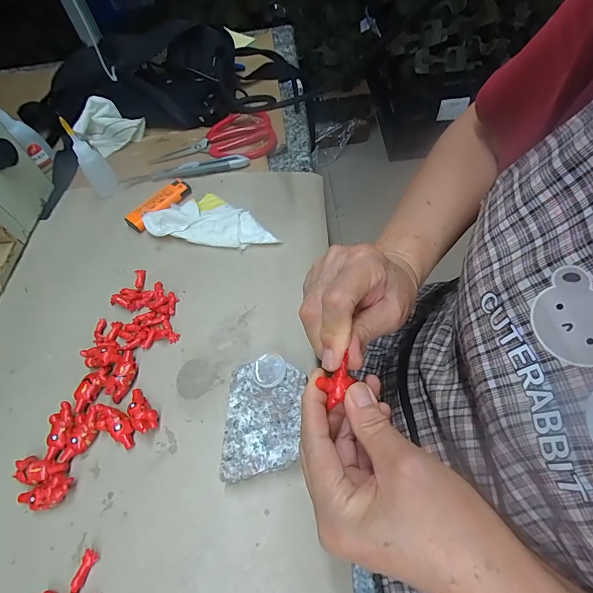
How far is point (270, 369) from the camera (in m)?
0.278
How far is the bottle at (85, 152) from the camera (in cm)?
40.6
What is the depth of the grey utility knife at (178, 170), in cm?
43.5
